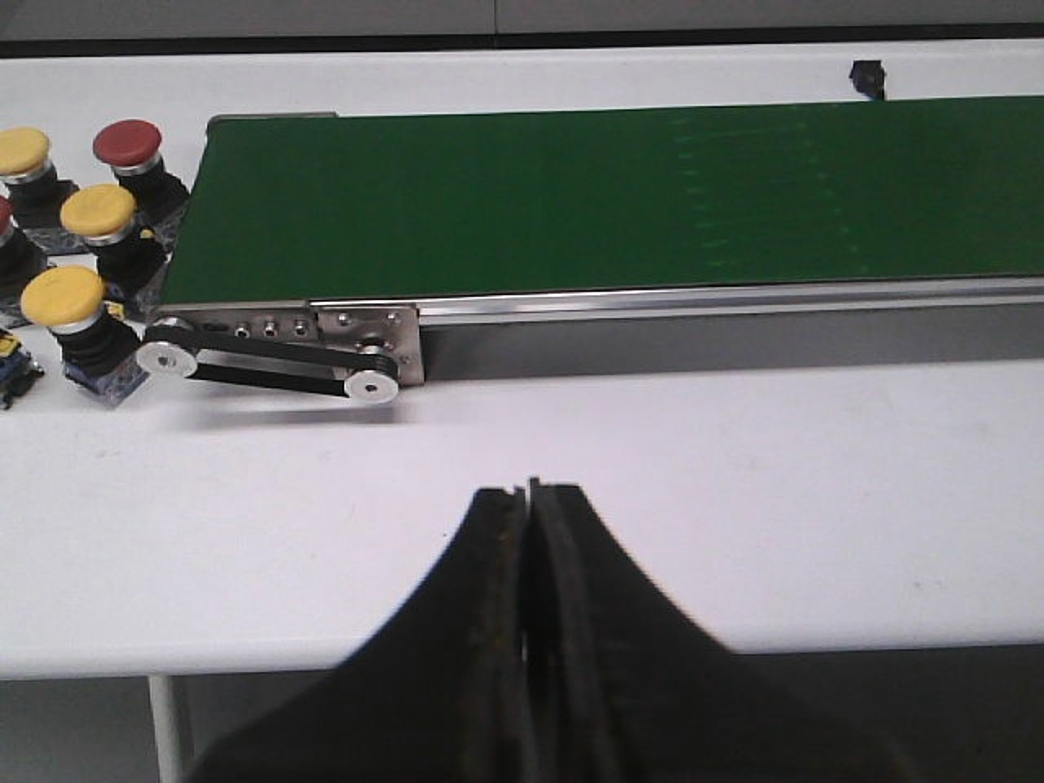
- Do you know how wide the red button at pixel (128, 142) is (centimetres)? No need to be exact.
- 4cm
